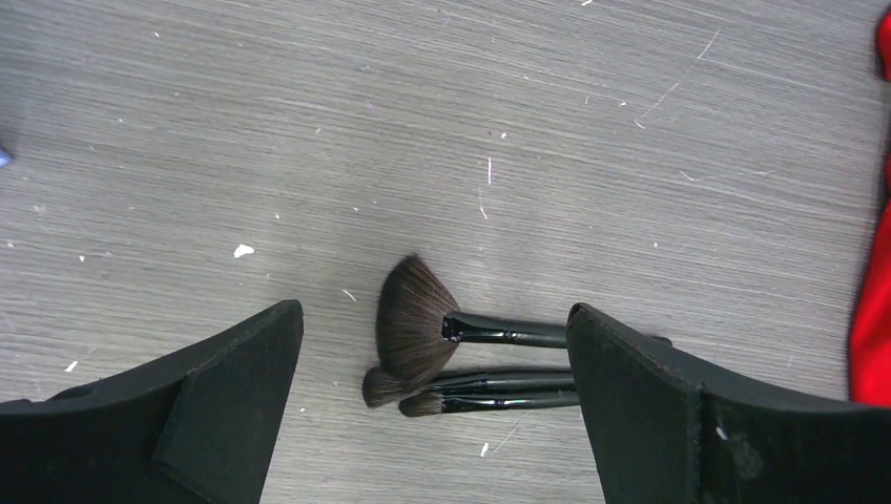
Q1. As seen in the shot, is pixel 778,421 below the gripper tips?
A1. yes

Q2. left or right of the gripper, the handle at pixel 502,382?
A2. right

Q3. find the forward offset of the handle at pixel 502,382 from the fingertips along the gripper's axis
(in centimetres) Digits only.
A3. 3.4

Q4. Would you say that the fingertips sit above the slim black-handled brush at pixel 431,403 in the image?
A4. yes

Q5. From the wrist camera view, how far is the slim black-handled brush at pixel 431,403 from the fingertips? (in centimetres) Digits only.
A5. 13.1

